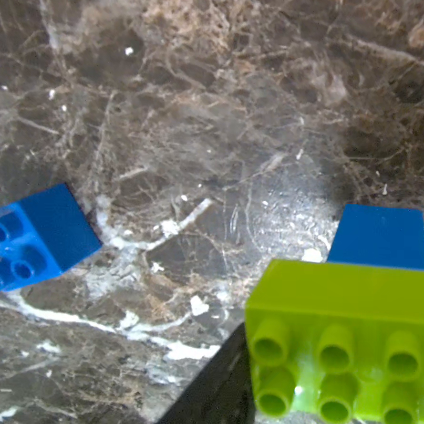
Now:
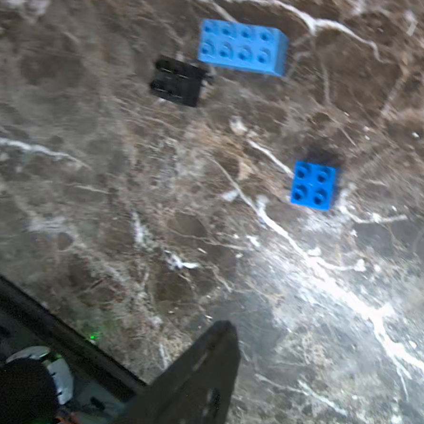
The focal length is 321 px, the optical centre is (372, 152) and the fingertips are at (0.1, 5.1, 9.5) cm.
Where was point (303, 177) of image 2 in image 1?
out of view
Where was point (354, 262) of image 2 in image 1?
[187, 306]
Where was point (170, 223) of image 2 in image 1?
out of view
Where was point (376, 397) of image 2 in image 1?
out of view
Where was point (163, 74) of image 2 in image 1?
out of view
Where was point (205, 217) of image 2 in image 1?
out of view
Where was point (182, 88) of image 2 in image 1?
out of view
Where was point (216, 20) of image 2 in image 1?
out of view
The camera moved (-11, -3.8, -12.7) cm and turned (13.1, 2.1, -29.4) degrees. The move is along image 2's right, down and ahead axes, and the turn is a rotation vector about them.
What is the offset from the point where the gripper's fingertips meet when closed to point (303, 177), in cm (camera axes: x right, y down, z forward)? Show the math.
In image 1: out of view, so can't triangulate
Estimated depth ≈ 24.6 cm
Right of the camera ≈ -5.3 cm
Down from the camera ≈ 1.7 cm
From the fingertips = (right, down, depth) - fingertips = (-5.3, 1.7, 24.6) - (0.1, 5.1, 9.5) = (-5.4, -3.4, 15.1) cm
Between the fingers? no
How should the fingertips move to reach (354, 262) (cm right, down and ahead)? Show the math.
In image 1: (187, 306)
Lens distortion: small
Without the rotation = (187, 306) rotated by (-13.1, -2.1, 29.4) degrees = (70, 273)
Parallax in x = 70 - 354 = -284 px
Pixels from centre = 70 - 372 = -302 px
Depth = (focal length · move right - pixels from centre · move ahead) / parallax = (321 · (-11) - (-302) · (-12.7)) / (-284) = (-3531 - 3835.4) / (-284) = -7366.4 / (-284) = 25.9 cm
Right of the camera ≈ -1.5 cm
Down from the camera ≈ 8.3 cm
From the fingertips = (right, down, depth) - fingertips = (-1.5, 8.3, 25.9) - (0.1, 5.1, 9.5) = (-1.6, 3.2, 16.4) cm
Between the fingers? no
